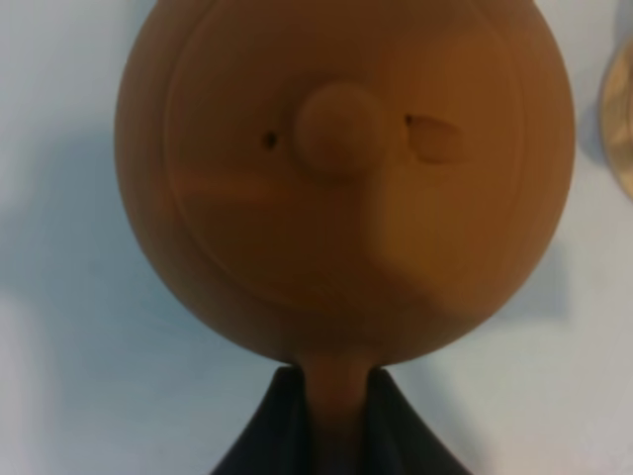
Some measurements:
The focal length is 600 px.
Seen from the camera, of the surface at column 201, row 180 and the surface at column 621, row 32 the further one is the surface at column 621, row 32.
The distance from the surface at column 67, row 424 to the surface at column 357, row 211 is 13.3 centimeters.
Out of the surface at column 357, row 211 and the surface at column 611, row 22, closest to the camera is the surface at column 357, row 211.
The picture puts the surface at column 593, row 272 at a depth of 17.9 centimeters.
